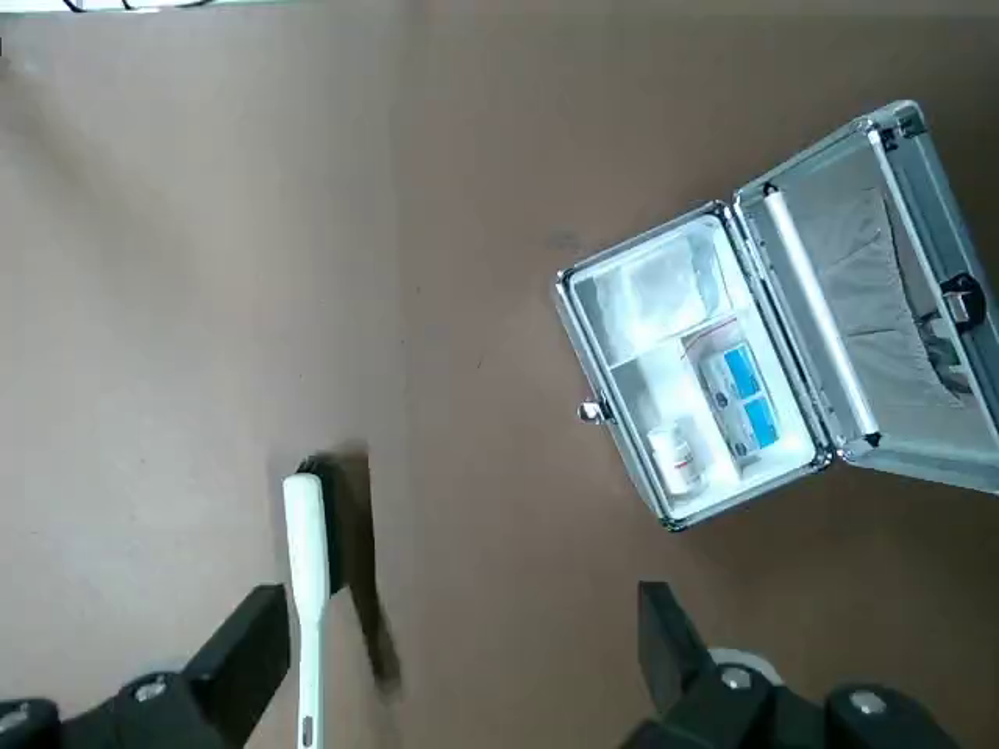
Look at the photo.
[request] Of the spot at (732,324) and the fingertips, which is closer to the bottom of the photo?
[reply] The fingertips
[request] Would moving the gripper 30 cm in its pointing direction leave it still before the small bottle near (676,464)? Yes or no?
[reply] Yes
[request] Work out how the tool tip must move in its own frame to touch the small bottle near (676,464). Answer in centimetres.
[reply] Right 16.1 cm, then down 6.5 cm, then forward 37.0 cm
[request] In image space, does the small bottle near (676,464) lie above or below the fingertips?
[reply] Above
